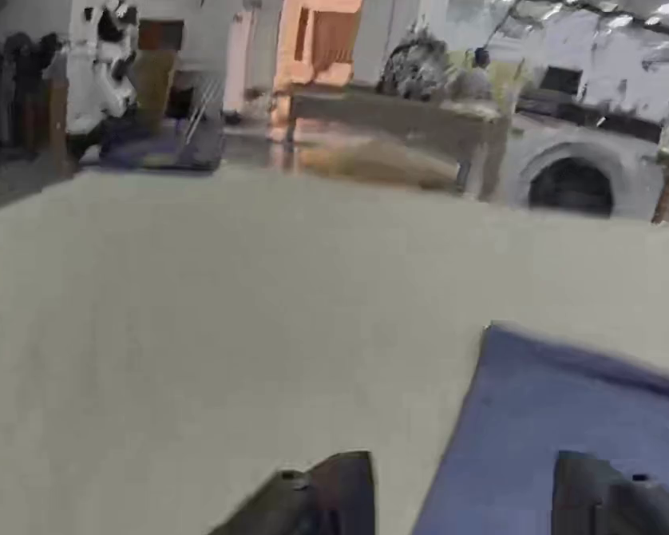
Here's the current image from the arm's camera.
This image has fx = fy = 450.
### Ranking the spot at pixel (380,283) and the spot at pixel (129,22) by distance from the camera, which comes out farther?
spot at pixel (129,22)

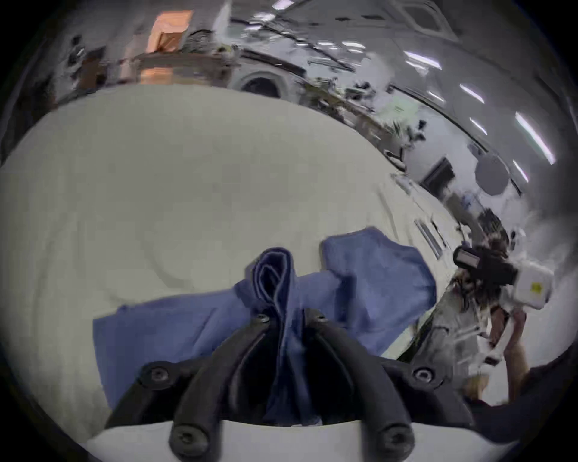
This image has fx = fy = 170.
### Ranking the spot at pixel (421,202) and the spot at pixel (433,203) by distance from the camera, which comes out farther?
spot at pixel (433,203)

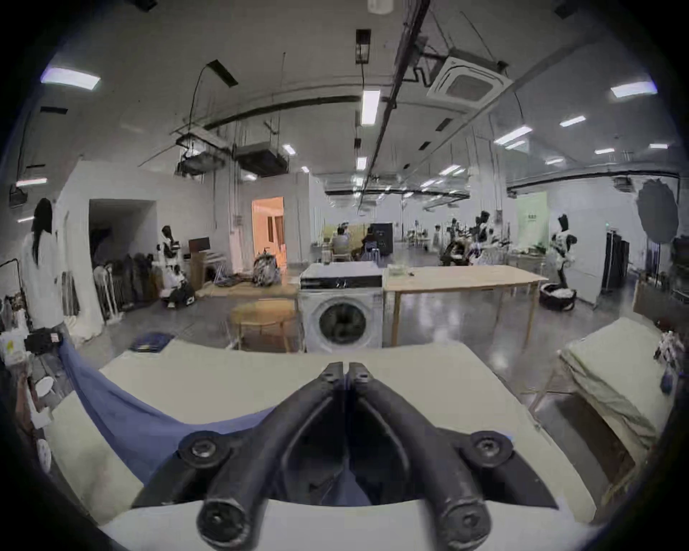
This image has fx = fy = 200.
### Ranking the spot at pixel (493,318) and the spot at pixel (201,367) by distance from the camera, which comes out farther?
spot at pixel (493,318)

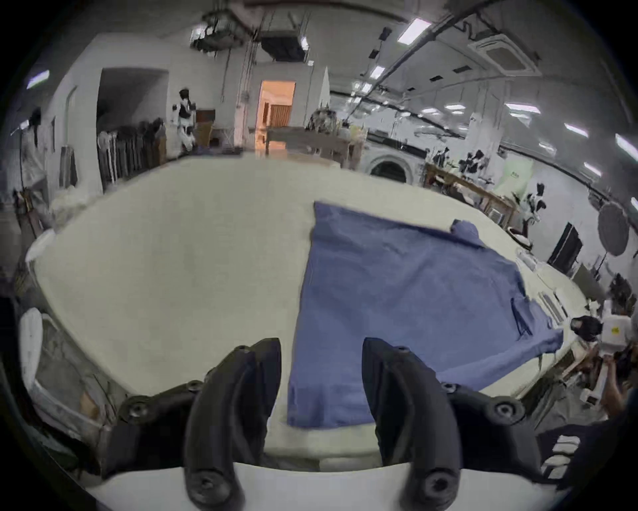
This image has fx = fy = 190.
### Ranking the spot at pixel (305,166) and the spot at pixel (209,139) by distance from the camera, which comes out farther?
spot at pixel (209,139)

